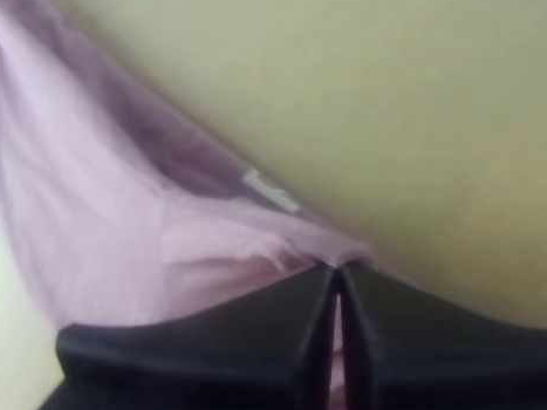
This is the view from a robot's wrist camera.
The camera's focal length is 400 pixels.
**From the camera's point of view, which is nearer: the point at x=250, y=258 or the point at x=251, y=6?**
point at x=250, y=258

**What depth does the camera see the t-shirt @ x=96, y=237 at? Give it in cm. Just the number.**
19.6

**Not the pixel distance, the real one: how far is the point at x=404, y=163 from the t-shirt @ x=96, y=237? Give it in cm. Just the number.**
15.9

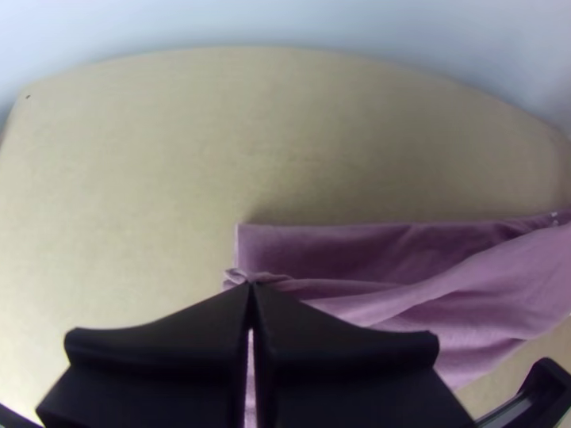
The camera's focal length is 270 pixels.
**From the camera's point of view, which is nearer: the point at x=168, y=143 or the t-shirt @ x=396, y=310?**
t-shirt @ x=396, y=310

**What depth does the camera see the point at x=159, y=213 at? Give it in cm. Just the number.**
17.0

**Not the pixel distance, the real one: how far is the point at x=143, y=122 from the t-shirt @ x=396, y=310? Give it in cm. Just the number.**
23.1

